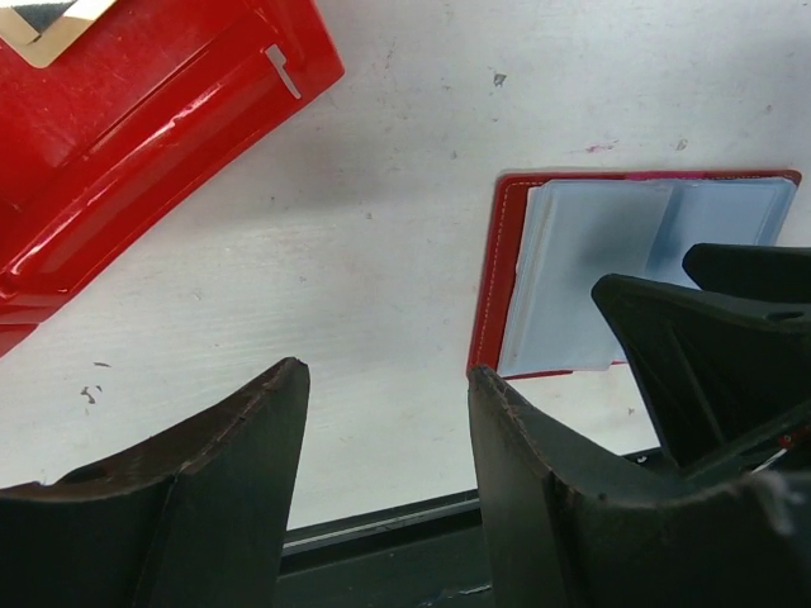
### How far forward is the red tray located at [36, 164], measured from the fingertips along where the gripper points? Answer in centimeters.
5.8

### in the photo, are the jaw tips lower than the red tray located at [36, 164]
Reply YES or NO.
YES

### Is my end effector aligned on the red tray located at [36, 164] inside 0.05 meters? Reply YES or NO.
NO

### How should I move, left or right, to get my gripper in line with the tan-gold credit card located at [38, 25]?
left

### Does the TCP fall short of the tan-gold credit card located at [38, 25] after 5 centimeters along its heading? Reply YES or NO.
YES

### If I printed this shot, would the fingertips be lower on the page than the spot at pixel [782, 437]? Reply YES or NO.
NO

